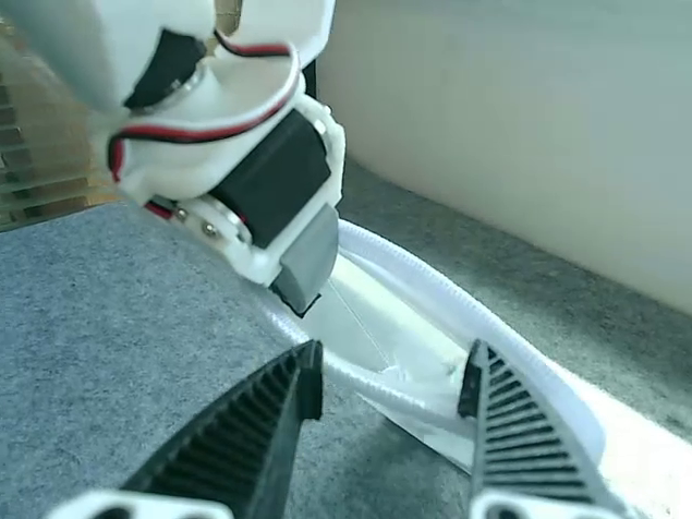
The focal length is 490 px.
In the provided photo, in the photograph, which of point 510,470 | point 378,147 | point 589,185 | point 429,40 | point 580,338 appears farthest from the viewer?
point 378,147

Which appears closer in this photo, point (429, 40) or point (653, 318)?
point (653, 318)

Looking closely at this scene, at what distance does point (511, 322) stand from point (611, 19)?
0.854 ft

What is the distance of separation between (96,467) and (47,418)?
2.40 inches

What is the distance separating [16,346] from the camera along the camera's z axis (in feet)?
1.283

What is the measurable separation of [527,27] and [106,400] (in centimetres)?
46.9

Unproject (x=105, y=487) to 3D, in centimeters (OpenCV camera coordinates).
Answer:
(-14.0, 13.3, 29.0)

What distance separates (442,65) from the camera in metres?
0.540

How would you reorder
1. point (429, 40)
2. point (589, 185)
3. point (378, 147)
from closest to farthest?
point (589, 185) < point (429, 40) < point (378, 147)

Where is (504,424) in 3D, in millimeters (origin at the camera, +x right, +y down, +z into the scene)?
(30, 32, 94)

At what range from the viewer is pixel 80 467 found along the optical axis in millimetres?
301

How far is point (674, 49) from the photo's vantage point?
368mm

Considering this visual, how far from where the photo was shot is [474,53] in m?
0.504

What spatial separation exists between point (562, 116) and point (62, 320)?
1.565 feet

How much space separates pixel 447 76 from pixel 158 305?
38.1cm

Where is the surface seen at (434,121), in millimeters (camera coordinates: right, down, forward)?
(104, -162, 575)

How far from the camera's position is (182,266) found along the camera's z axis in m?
0.486

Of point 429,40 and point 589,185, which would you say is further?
point 429,40

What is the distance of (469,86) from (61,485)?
0.492 meters

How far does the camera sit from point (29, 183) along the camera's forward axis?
65.1cm

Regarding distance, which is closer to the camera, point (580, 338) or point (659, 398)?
point (659, 398)

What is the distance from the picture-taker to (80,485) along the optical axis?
0.954 ft

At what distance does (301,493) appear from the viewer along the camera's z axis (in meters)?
0.285
